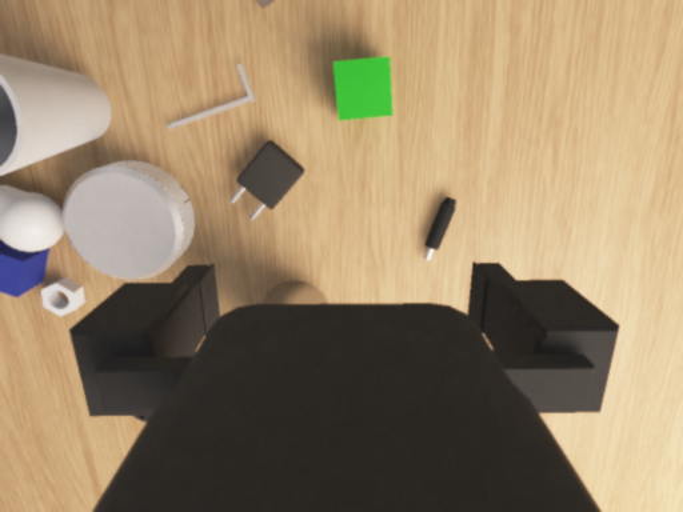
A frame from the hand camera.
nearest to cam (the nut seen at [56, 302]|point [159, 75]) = point [159, 75]
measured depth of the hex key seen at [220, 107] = 31.3 centimeters
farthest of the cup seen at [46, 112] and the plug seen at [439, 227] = the plug
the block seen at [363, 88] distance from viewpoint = 28.0 centimeters
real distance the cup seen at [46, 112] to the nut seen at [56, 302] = 18.7 centimeters
